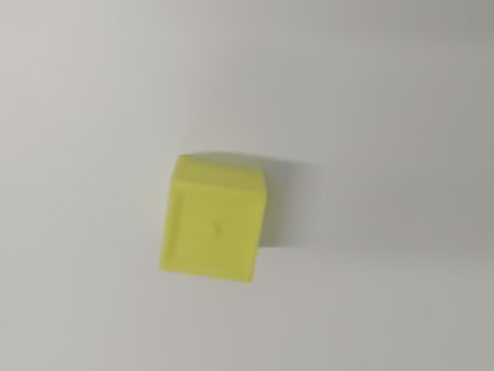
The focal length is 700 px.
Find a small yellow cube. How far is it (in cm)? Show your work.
Location: (215, 219)
Opposite edges: (167, 210), (263, 224)
Size in pixels = √((263 − 167)² + (224 − 210)²) = 97 px
Physical size ≈ 5.3 cm
Distance from the camera = focal length × physical size / size in pixels = 700 × 5.3 / 97 = 38.2 cm
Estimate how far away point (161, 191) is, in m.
0.437
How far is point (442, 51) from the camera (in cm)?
41.0
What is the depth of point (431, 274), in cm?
45.2
